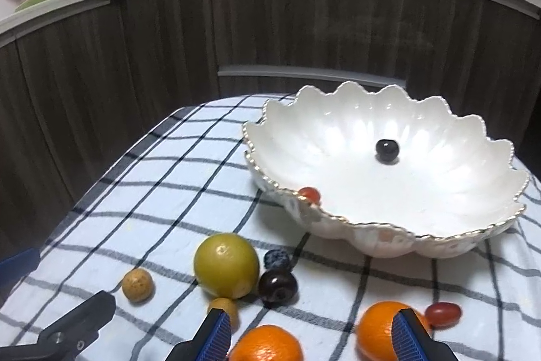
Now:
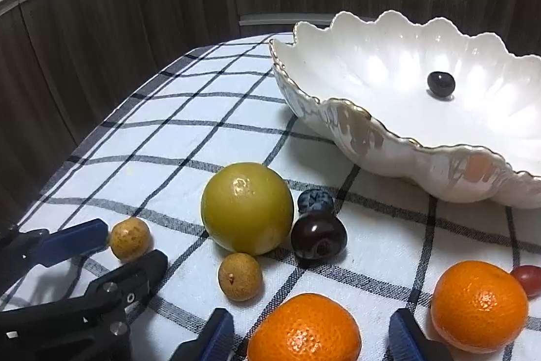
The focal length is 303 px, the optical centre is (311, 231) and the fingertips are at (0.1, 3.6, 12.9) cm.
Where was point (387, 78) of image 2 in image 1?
[343, 146]
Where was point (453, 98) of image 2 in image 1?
[398, 161]
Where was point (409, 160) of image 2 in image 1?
[341, 231]
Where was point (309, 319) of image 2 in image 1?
[269, 340]
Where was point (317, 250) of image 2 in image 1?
[277, 295]
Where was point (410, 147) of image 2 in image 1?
[339, 223]
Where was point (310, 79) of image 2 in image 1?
[276, 155]
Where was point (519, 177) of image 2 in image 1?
[423, 239]
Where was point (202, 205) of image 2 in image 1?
[194, 264]
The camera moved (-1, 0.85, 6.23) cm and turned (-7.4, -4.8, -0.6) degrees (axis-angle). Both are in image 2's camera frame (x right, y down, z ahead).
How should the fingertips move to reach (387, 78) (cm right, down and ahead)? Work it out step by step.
Same point in image 1: (343, 146)
Lens distortion: too large to triangulate
Estimated depth ≈ 27.6 cm
Right of the camera ≈ 7.8 cm
Down from the camera ≈ -15.6 cm
Offset = (right, down, depth) - fingertips = (7.8, -15.6, 27.6) - (0.1, 3.6, 12.9) = (7.7, -19.2, 14.7) cm
Is that point where the fingertips would close? no
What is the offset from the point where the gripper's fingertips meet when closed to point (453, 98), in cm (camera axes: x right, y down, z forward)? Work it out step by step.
Same point in image 1: (398, 161)
Lens distortion: too large to triangulate
Estimated depth ≈ 25.8 cm
Right of the camera ≈ 14.2 cm
Down from the camera ≈ -13.3 cm
Offset = (right, down, depth) - fingertips = (14.2, -13.3, 25.8) - (0.1, 3.6, 12.9) = (14.1, -16.9, 12.9) cm
Is that point where the fingertips would close? no
